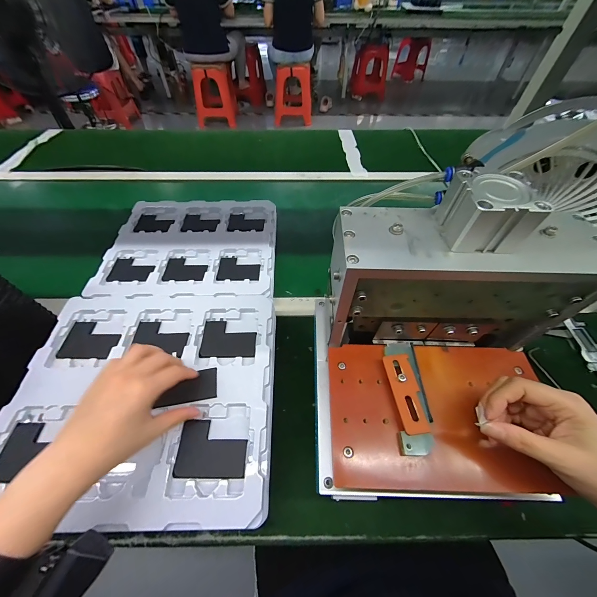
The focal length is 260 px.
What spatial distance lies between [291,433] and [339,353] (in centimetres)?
14.4

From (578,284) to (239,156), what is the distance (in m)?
0.98

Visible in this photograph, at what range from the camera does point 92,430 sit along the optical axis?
220 millimetres

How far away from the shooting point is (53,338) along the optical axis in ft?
1.21

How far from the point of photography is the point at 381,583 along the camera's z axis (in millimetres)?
343

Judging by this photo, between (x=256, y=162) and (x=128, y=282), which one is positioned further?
(x=256, y=162)

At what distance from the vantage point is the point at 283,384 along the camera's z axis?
398 millimetres

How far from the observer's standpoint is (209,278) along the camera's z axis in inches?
18.53

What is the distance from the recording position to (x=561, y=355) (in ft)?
1.45

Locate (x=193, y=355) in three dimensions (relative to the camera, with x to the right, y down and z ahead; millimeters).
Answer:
(-143, 77, 356)

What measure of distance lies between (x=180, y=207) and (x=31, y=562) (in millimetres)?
581

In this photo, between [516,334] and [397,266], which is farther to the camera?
[516,334]

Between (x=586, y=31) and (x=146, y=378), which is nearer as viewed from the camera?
(x=146, y=378)

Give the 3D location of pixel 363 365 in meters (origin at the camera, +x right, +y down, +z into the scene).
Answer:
(0.074, 0.075, 0.297)

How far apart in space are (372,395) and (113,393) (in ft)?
0.83

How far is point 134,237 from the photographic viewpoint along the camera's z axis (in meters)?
0.53

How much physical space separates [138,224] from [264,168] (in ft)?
1.74

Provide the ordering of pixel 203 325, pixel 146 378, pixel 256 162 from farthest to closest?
1. pixel 256 162
2. pixel 203 325
3. pixel 146 378

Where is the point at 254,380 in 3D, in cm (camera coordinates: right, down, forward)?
(-5.7, 10.6, 33.7)

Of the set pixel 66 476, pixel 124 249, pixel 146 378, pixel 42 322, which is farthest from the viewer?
pixel 124 249

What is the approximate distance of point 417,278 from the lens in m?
0.21

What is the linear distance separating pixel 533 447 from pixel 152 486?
0.35 m

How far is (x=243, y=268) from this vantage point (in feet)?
1.61
